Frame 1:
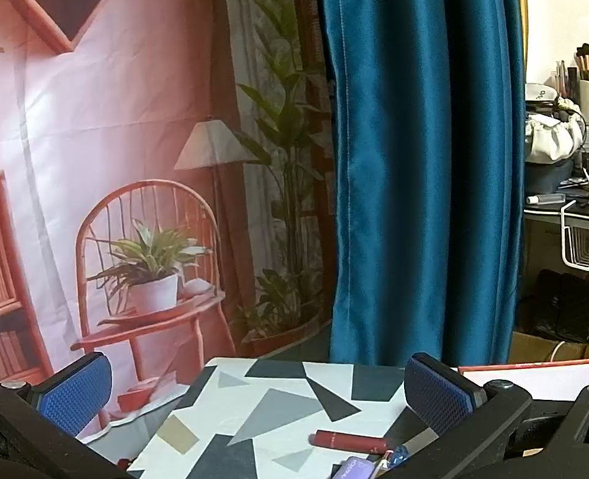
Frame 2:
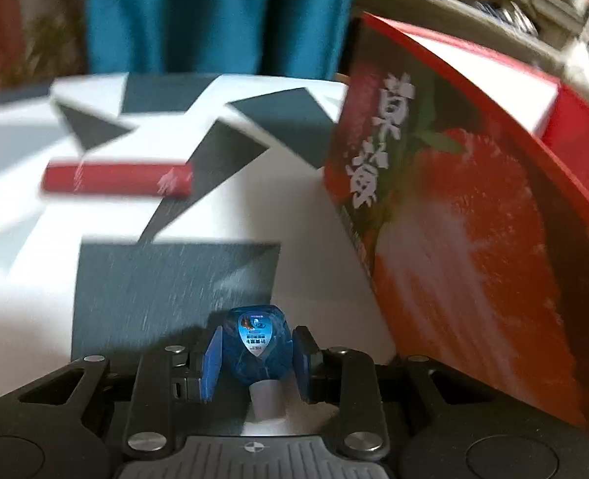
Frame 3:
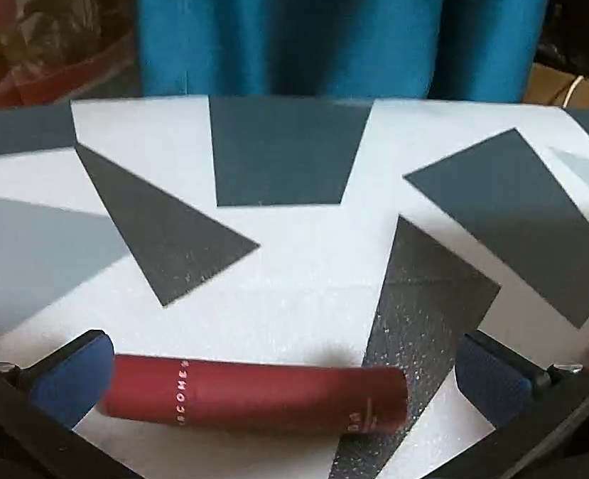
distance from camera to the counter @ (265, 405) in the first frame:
679 millimeters.
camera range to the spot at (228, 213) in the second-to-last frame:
224 millimeters.
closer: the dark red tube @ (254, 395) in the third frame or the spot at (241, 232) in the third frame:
The dark red tube @ (254, 395) in the third frame.
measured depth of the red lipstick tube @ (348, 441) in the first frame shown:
562 millimeters.
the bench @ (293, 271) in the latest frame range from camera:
226 millimeters.
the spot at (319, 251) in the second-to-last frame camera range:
217 millimeters.
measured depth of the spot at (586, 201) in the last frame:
274 millimeters.
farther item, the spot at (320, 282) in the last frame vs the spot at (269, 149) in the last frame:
The spot at (269, 149) in the last frame.
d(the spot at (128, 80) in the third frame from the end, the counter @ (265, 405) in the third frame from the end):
758 millimeters.
